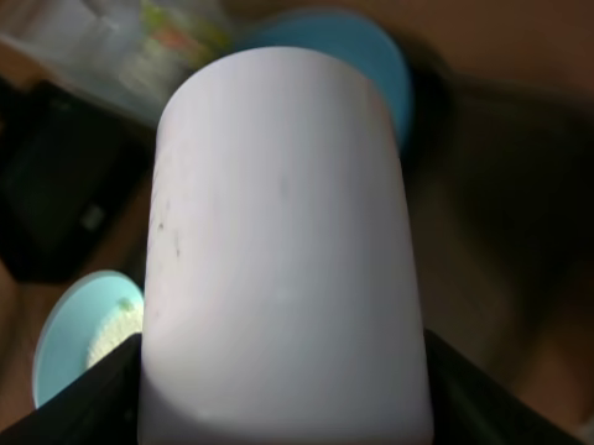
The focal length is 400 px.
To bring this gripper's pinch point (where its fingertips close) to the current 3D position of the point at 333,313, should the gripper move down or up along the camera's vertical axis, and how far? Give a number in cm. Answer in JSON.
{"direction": "up", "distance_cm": 1.8}

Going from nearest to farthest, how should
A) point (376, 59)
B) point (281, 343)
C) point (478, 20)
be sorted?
point (281, 343)
point (376, 59)
point (478, 20)

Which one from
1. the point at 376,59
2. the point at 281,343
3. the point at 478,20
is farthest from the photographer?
the point at 478,20

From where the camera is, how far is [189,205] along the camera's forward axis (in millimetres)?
81

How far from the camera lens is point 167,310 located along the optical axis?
7.5cm

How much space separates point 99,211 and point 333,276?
0.369 m

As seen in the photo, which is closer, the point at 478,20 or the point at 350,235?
the point at 350,235

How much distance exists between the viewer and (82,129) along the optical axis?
48.5 cm

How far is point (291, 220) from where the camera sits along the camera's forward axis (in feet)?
0.247

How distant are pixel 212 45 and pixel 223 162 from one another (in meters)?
0.352

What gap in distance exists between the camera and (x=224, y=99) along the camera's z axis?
87 millimetres

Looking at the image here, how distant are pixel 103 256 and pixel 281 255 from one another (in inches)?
14.42

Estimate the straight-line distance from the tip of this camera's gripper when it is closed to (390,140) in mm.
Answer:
62

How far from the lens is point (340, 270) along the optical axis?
74 mm

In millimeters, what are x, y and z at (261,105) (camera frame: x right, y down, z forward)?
(-8, -25, 84)

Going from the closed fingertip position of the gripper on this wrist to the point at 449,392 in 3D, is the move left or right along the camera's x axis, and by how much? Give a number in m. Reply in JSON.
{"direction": "right", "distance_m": 0.034}

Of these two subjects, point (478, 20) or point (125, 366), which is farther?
point (478, 20)

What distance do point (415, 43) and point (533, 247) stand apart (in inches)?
7.21

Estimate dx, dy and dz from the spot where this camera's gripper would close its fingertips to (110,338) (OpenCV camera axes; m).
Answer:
(-0.154, 0.065, 0.240)

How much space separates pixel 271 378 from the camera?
2.60 inches

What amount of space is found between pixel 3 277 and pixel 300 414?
1.698 feet

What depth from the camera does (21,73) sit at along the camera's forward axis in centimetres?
57.5

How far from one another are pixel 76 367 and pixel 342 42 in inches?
13.50

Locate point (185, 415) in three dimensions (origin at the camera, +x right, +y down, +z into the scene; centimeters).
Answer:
(-1.9, 3.3, 6.7)

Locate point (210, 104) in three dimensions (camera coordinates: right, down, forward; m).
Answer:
(-0.019, -0.026, 0.088)

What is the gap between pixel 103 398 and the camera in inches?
2.62

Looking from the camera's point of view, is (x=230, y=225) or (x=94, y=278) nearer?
(x=230, y=225)
